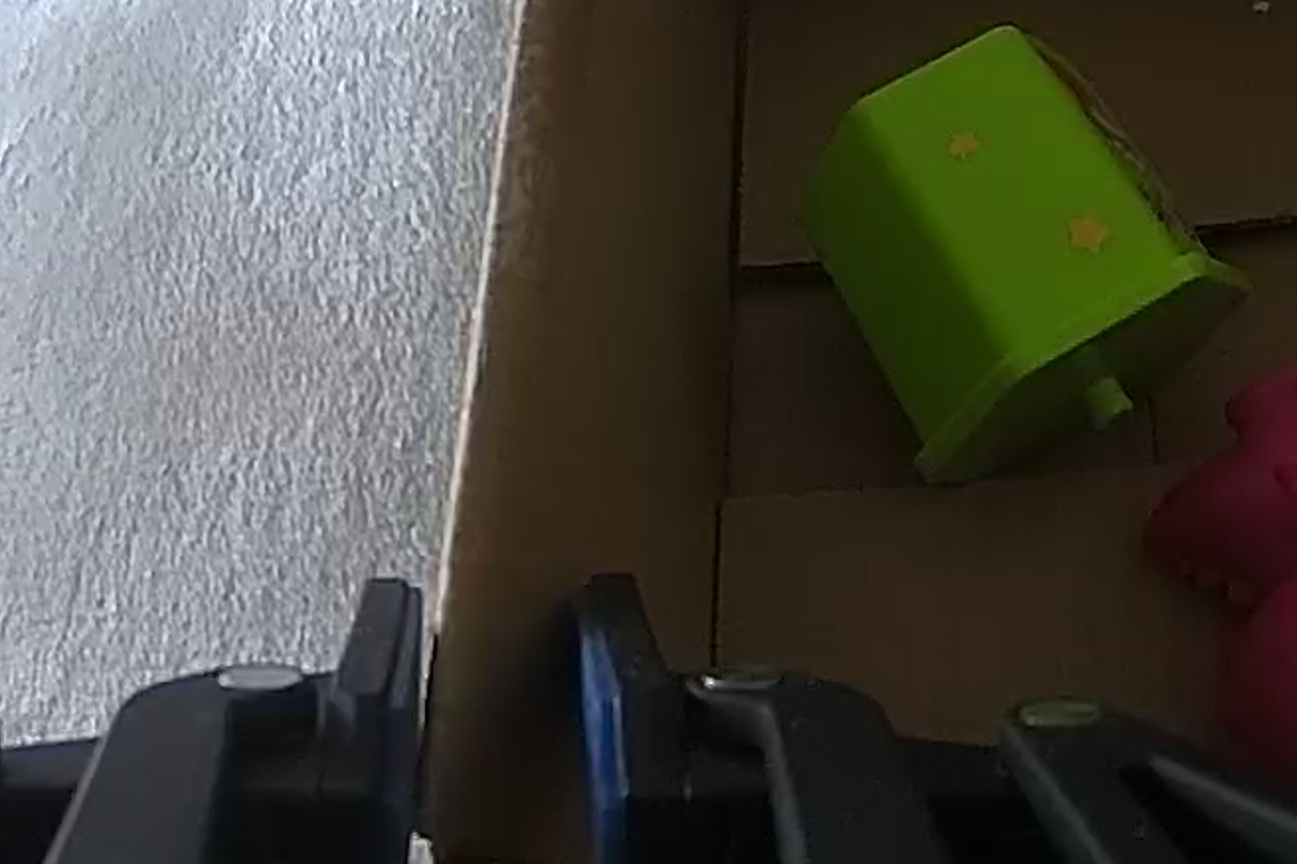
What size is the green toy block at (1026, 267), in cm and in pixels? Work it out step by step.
True size ~ 5.3 cm
Endpoints: (924, 63), (1104, 424)
Size in the image = sqrt((1104 - 924)**2 + (424 - 63)**2) = 403 px
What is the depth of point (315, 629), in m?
0.247
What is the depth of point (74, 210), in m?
0.336
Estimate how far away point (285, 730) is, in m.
0.101
